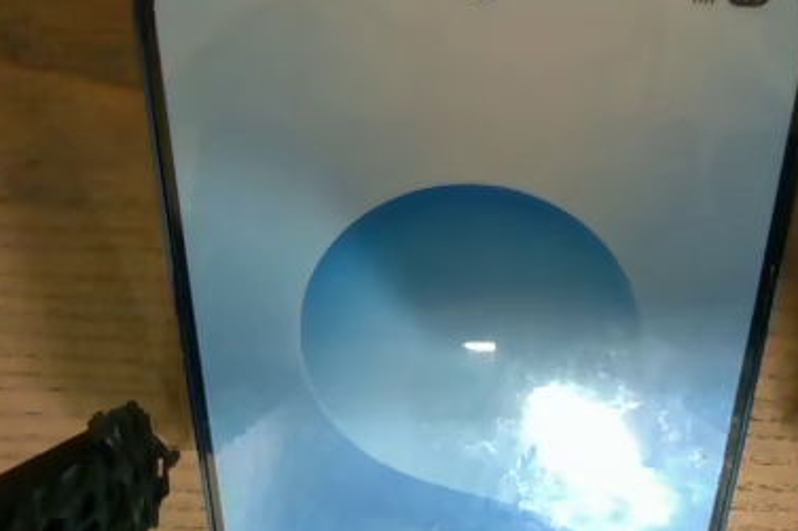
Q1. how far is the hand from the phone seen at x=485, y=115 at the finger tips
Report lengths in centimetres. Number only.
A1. 4.9

